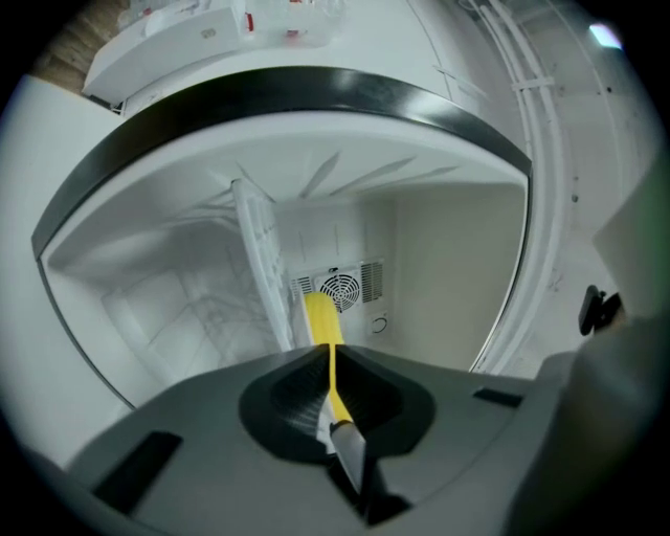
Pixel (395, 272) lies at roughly 0.325m from the camera.
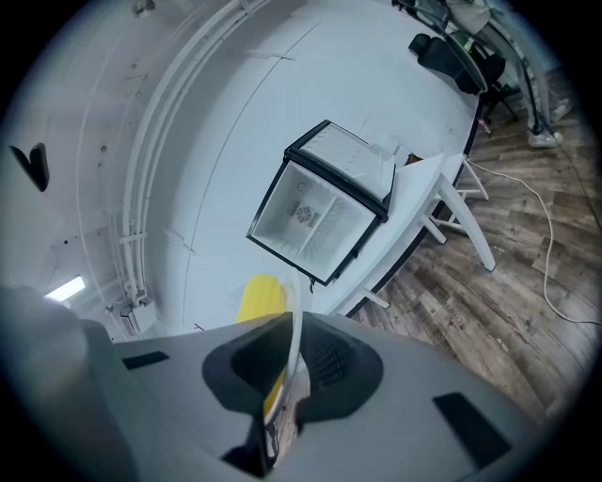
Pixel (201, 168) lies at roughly 1.290m from the camera.
